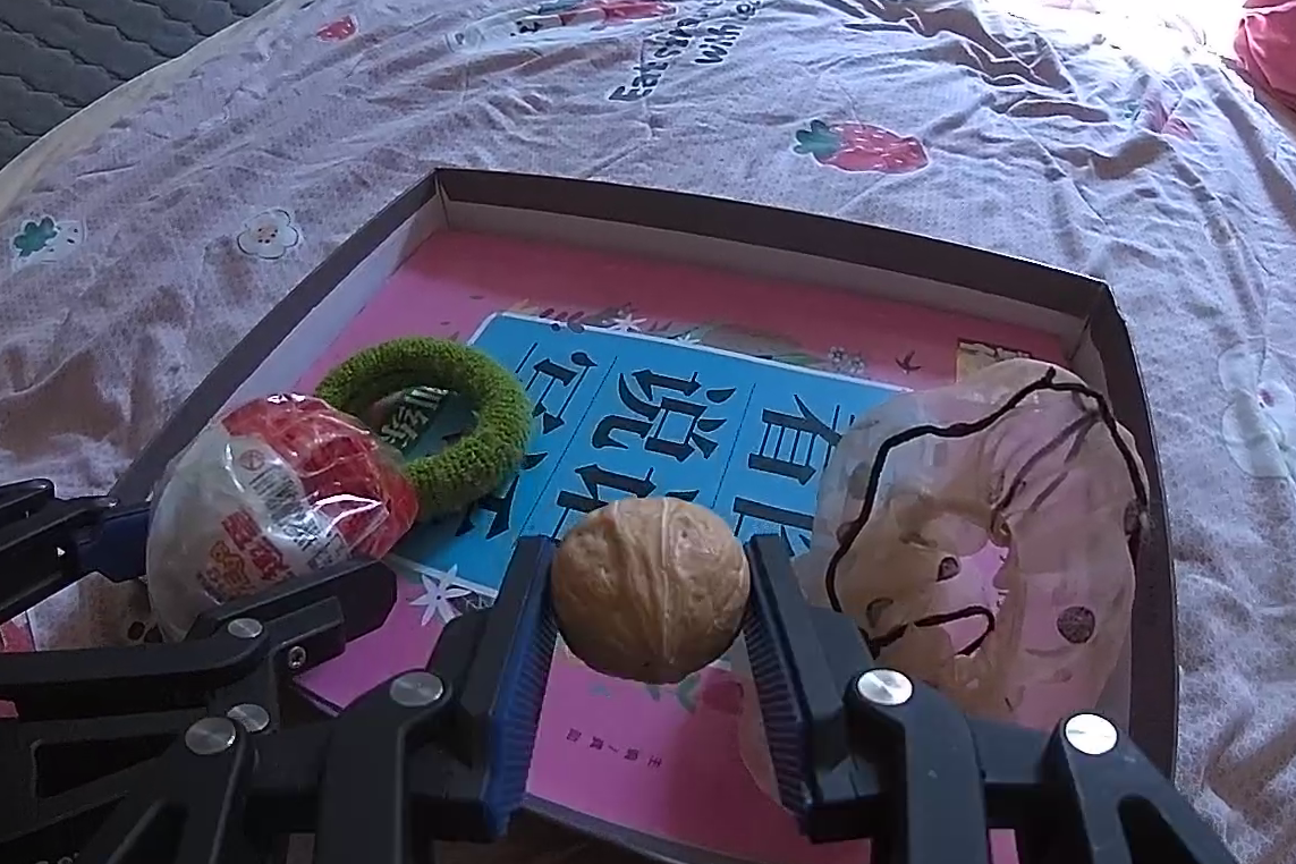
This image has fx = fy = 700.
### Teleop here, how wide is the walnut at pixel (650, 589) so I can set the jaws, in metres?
About 0.030 m

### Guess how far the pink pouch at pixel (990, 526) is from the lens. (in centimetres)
About 14.1 cm

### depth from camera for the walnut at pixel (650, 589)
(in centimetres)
About 10.0 cm

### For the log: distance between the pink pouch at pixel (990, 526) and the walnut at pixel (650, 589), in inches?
About 3.4 in

